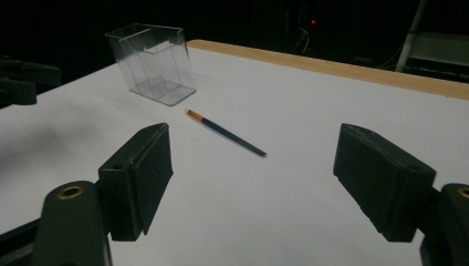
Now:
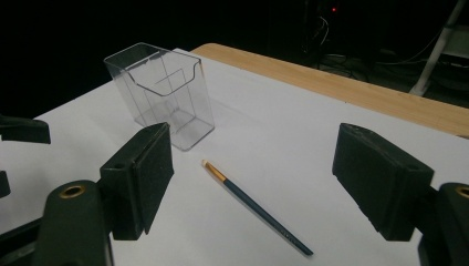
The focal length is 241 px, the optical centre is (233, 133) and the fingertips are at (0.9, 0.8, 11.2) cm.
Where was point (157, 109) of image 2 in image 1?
[150, 82]
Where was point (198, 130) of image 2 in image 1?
[182, 93]
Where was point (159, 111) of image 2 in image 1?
[152, 83]
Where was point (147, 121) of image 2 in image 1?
[142, 89]
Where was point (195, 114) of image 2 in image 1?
[180, 83]
